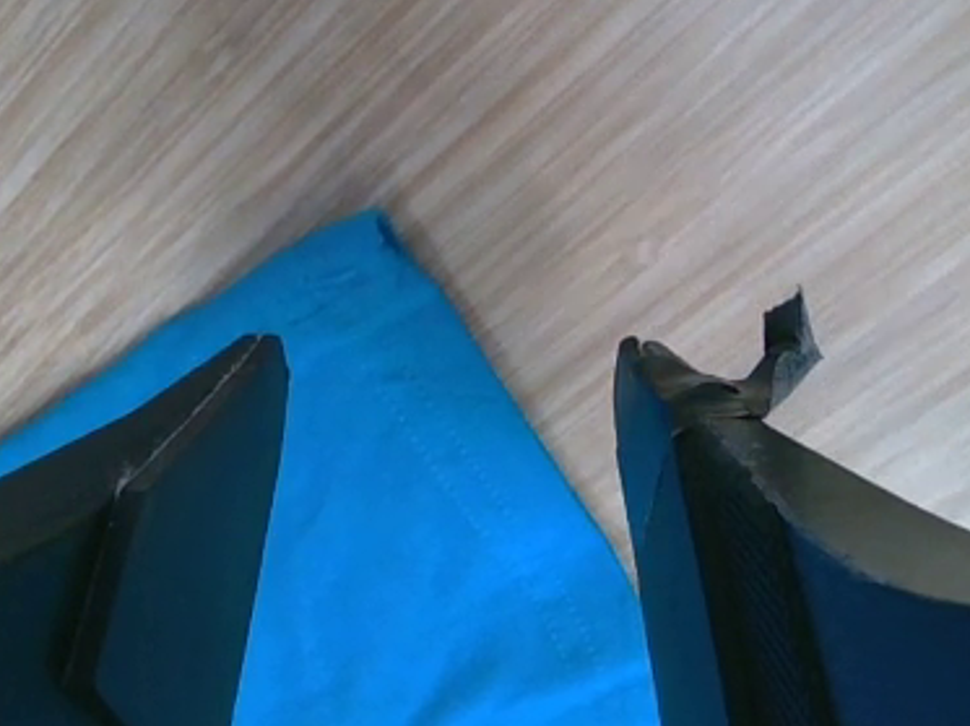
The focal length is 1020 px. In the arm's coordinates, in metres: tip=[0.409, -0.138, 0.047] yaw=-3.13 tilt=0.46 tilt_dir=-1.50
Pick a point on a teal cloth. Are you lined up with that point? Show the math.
Teal cloth: at (445, 709)
Spot straight below the gripper: (454, 270)
Offset right in the image ~ -0.001 m
Offset up in the image ~ -0.109 m
Image right, in the arm's axes = (cos(yaw), sin(yaw)) = (cos(-3.13), sin(-3.13)) = (-1.000, -0.012)
Image up, in the arm's axes = (-sin(yaw), cos(yaw)) = (0.012, -1.000)
Move = offset right * image right + offset up * image up = -0.001 * (-1.000, -0.012) + (-0.109) * (0.012, -1.000) = (0.000, 0.109) m
Target = tip + move = (0.409, -0.138) + (0.000, 0.109) = (0.409, -0.029) m
Distance to move = sqrt(0.000**2 + 0.109**2) = 0.109 m
Lined up (within 0.02 m)? 0.109 >= 0.02, so no
